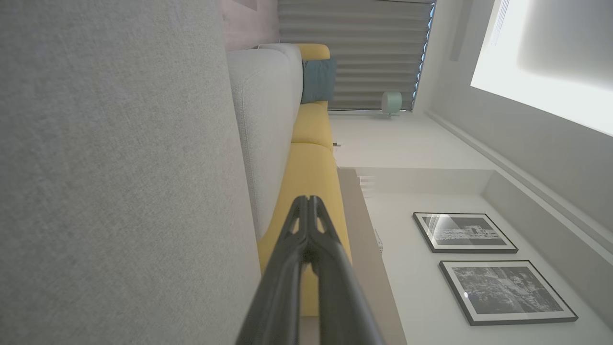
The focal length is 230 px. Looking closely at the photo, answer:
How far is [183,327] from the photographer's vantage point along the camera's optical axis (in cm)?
23.0

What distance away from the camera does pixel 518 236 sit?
1.739 meters

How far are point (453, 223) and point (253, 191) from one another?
1785mm

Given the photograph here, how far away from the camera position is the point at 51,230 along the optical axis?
11.4 centimetres

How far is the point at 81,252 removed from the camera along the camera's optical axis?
0.426 ft

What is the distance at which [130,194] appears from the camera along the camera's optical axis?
16.3cm

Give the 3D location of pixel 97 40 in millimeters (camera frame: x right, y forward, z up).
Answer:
(-126, 135, 86)

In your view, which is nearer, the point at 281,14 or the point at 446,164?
the point at 446,164

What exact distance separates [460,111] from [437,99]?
2.150 ft

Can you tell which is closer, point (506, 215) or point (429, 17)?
point (506, 215)

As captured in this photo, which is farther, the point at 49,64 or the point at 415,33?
the point at 415,33

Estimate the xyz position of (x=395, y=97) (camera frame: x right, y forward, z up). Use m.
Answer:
(1.207, 3.151, 1.148)

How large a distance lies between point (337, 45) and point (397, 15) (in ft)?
2.852

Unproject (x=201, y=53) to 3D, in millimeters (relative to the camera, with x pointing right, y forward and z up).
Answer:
(-121, 266, 149)

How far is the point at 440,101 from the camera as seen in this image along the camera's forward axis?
3394 mm

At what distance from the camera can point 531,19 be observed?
2096 mm

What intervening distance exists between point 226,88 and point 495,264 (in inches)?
75.43

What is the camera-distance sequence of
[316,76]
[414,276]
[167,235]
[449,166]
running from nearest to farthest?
[167,235] < [414,276] < [449,166] < [316,76]

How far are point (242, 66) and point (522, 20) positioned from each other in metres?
3.089

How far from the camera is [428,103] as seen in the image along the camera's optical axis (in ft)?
11.824

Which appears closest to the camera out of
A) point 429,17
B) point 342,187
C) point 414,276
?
point 414,276

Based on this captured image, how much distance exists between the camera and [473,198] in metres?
2.196

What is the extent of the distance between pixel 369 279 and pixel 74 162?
1184mm
